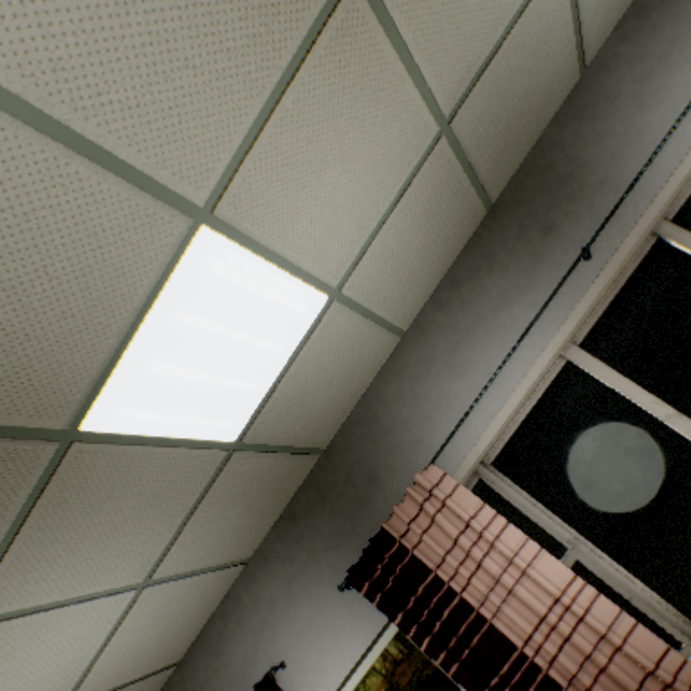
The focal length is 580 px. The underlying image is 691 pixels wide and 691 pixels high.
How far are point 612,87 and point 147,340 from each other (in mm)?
3192

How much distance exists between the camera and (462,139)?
320cm

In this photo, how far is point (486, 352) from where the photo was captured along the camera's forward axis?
12.1ft

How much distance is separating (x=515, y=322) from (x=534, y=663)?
6.75ft

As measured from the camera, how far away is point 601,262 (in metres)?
3.48

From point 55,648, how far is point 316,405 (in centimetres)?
192

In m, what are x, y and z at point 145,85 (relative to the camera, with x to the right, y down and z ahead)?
(-0.57, -0.74, 1.88)

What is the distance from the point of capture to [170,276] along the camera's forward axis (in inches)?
91.6

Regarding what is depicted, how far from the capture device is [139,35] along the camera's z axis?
5.89ft

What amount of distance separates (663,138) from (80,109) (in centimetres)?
319

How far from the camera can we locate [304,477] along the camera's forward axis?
4.08m

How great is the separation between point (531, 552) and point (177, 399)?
2.14m

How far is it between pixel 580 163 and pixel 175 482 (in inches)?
121

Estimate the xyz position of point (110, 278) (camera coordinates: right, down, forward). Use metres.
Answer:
(-0.79, -0.21, 2.13)

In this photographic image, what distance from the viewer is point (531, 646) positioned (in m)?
3.05

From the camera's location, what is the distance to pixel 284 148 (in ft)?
7.77

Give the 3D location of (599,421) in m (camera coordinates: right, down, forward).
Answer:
(1.61, 0.48, 3.44)

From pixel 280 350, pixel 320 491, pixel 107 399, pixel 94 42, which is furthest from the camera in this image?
pixel 320 491

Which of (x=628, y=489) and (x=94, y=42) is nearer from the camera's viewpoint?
(x=94, y=42)

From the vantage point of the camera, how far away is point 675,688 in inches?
104

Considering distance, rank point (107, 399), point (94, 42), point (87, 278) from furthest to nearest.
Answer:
point (107, 399), point (87, 278), point (94, 42)
